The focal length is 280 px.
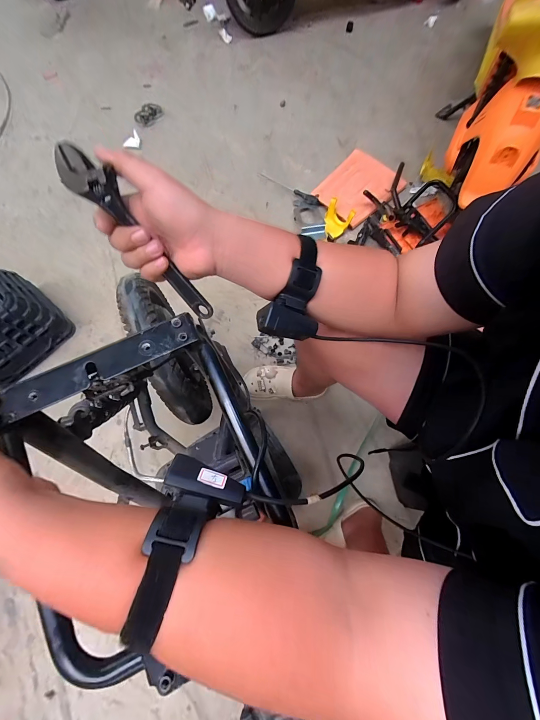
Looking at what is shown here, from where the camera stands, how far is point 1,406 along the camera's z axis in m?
0.259

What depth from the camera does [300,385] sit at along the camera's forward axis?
786 mm

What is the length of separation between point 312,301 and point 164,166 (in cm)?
125.9

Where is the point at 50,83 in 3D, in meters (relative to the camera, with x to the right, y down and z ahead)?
(-1.022, -1.289, 1.313)

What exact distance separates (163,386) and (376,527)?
559 millimetres

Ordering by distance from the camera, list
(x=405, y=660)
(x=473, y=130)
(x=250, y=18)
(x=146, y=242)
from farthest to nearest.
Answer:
(x=250, y=18), (x=473, y=130), (x=146, y=242), (x=405, y=660)

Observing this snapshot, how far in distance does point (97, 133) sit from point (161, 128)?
28.2cm

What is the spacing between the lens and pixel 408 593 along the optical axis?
182mm

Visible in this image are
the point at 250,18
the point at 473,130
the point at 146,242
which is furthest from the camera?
the point at 250,18

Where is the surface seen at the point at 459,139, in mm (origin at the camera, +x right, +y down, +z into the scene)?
(651, -759, 970)

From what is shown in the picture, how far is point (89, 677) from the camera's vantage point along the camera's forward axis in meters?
0.227

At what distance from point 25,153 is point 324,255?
5.368 ft

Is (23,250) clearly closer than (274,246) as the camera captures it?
No

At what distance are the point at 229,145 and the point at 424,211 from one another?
0.915m

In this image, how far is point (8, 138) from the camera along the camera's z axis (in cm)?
122.9

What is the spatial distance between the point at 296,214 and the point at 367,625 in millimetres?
1220

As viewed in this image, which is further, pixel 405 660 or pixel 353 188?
pixel 353 188

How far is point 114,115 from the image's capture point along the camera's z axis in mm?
1286

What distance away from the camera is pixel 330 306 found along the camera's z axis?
1.110 feet

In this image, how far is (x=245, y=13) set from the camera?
1.323 metres

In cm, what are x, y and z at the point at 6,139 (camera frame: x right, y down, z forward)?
(-114.7, -96.1, 122.6)

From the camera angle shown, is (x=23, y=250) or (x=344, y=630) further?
(x=23, y=250)

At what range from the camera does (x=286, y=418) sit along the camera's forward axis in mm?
888
